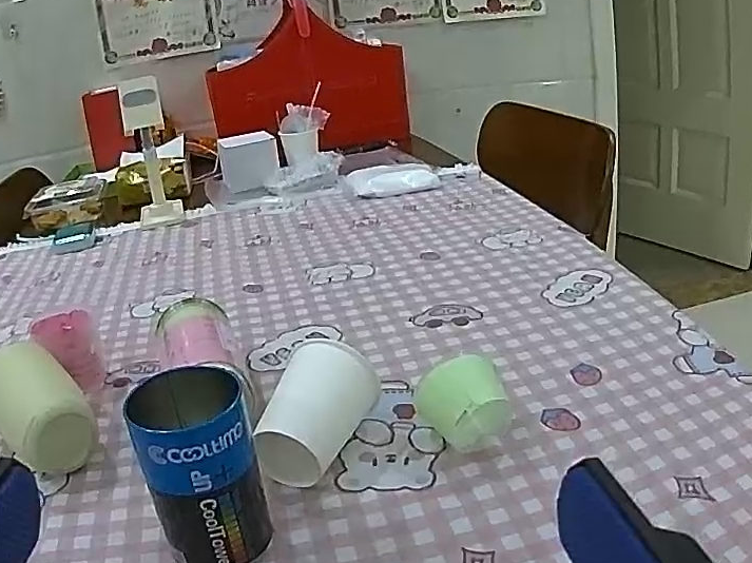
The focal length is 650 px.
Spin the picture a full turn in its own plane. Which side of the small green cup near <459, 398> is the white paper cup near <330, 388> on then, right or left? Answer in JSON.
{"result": "left"}

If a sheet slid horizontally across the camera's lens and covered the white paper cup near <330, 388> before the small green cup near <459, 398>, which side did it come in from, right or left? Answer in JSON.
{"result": "left"}

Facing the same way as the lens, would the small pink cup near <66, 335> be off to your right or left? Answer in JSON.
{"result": "left"}

